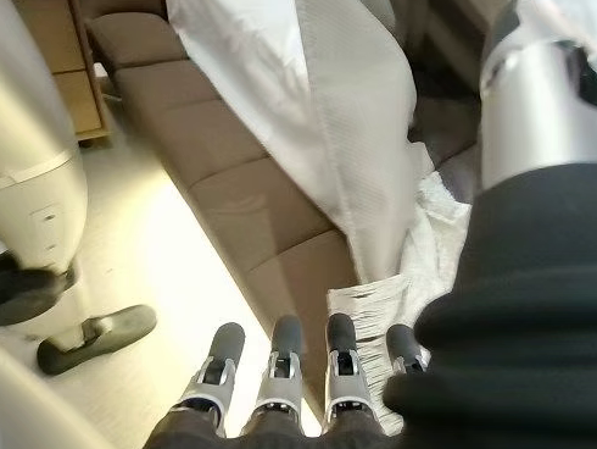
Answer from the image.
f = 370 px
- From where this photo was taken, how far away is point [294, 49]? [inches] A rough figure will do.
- 25 inches
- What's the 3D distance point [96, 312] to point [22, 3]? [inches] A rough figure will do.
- 23 inches
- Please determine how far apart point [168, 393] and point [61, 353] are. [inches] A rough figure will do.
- 7 inches
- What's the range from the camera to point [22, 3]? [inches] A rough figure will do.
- 28 inches
